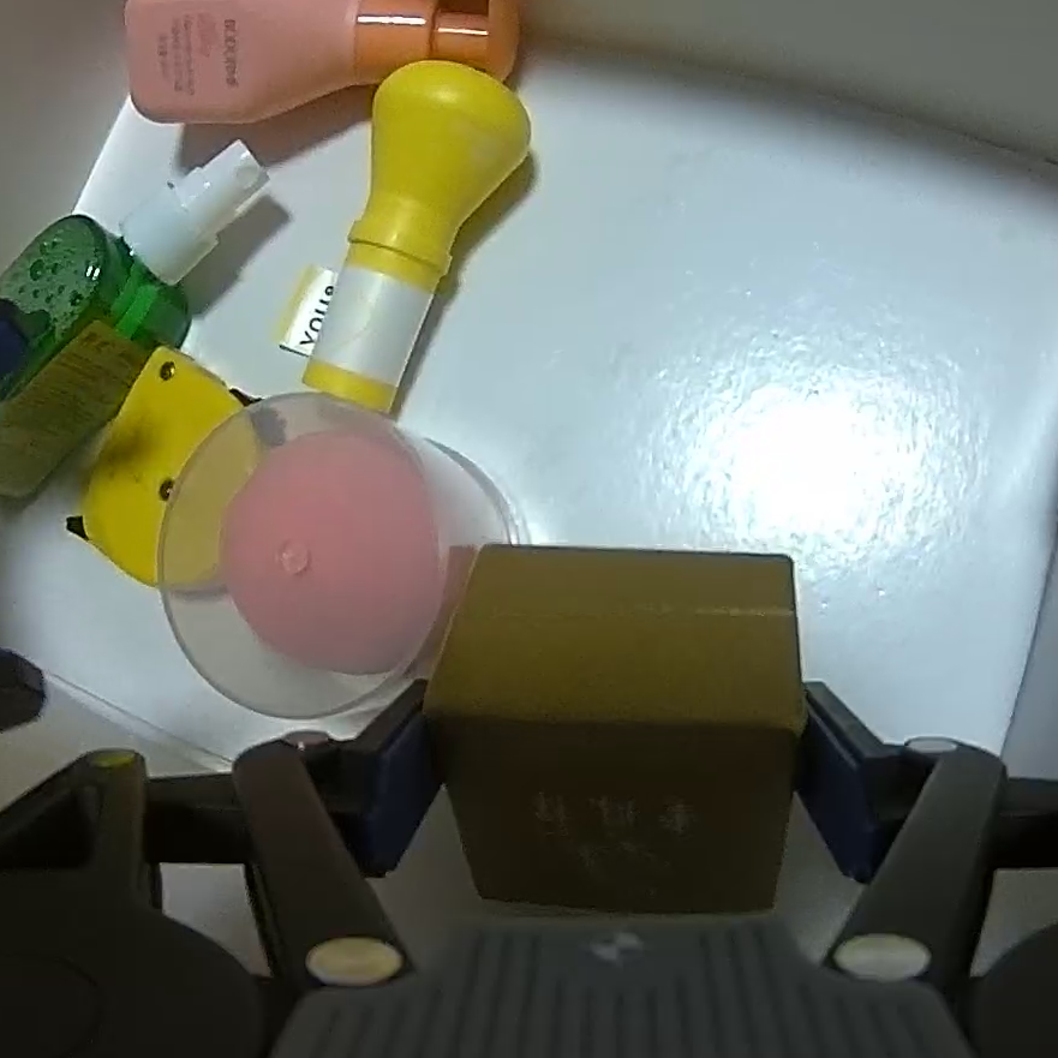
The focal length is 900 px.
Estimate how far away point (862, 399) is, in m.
0.20
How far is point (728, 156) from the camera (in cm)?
21.1
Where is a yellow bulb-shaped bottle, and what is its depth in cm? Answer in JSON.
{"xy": [420, 209], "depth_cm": 19.7}
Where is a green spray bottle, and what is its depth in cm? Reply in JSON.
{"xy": [72, 329], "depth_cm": 18.3}
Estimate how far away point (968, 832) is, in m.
0.07
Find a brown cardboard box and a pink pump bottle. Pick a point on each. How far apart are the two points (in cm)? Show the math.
Brown cardboard box: pixel (625, 701), depth ≈ 12.0 cm
Pink pump bottle: pixel (276, 41), depth ≈ 19.3 cm
Offset in the image plane ≈ 16.5 cm
Depth offset = 19.3 - 12.0 = 7.3 cm
Total distance = √(offset in the image plane² + depth offset²) = √(16.5² + 7.3²) = 18.0 cm
